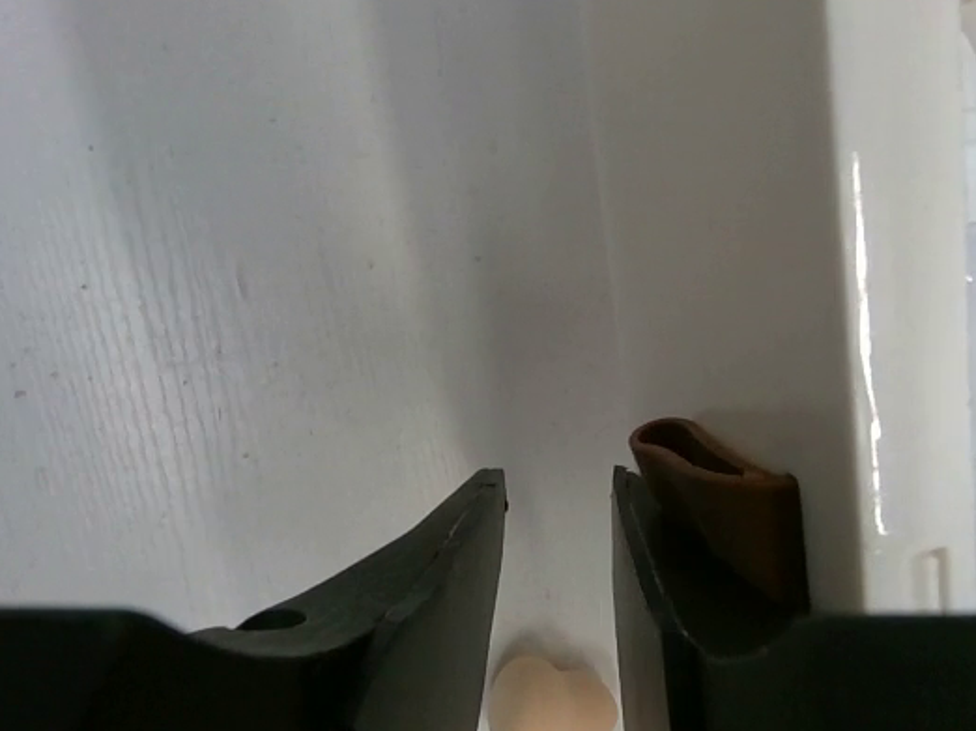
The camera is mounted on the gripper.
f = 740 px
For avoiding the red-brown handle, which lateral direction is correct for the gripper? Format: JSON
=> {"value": "left"}
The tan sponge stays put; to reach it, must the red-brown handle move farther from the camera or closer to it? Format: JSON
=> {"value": "farther"}
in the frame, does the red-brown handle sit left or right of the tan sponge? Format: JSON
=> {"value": "right"}
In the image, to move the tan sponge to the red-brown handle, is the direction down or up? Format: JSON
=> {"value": "up"}
